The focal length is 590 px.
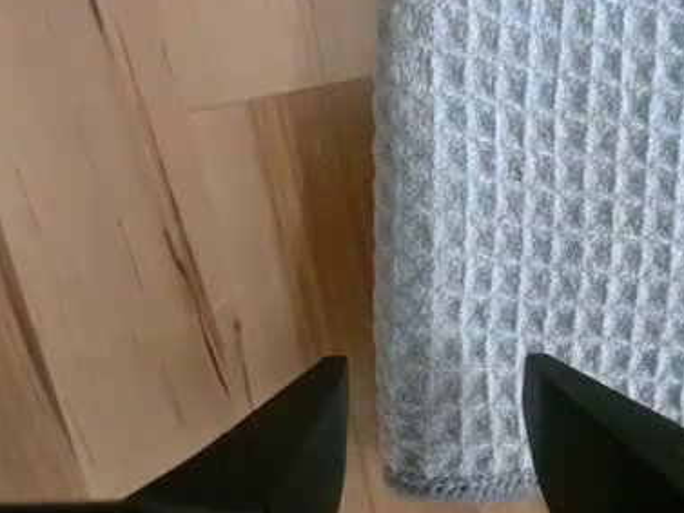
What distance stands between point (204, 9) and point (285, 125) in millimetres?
27

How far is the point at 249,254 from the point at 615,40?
88 millimetres

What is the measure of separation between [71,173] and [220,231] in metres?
0.032

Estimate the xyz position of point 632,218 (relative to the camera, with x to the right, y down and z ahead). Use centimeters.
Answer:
(6.3, -0.8, 12.5)

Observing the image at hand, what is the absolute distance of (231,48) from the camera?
0.122 m

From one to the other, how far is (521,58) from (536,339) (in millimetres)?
59

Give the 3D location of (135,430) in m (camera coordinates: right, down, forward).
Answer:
(-0.046, 0.039, 0.134)

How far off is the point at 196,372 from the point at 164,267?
0.024m

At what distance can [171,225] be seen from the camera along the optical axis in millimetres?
128

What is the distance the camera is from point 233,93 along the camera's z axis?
0.123 metres

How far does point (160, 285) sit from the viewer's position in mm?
129

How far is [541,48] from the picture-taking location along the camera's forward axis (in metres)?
0.118

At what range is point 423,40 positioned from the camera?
0.378 ft

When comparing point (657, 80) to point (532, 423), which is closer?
point (532, 423)

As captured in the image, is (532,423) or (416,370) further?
(416,370)

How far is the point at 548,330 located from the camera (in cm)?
12.6

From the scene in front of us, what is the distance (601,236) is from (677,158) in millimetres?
23

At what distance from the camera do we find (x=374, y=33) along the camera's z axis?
121mm

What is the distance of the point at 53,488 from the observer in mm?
137

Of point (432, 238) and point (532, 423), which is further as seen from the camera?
point (432, 238)

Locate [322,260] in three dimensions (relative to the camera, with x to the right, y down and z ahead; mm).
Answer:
(-4, 1, 128)
